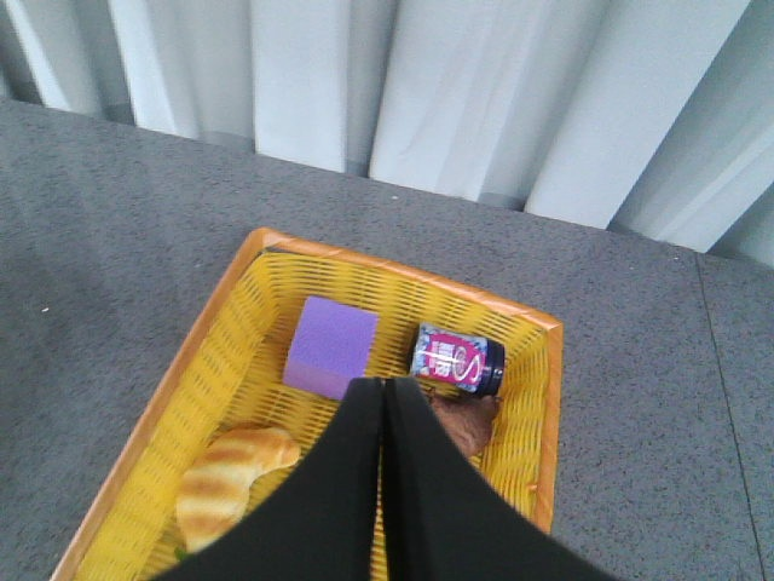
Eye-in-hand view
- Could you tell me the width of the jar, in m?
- 0.043m.
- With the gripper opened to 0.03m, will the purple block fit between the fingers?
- No.
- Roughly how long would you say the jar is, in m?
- 0.077m.
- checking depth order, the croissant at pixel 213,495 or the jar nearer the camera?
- The croissant.
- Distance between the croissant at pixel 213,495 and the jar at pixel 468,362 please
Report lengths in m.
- 0.222m.
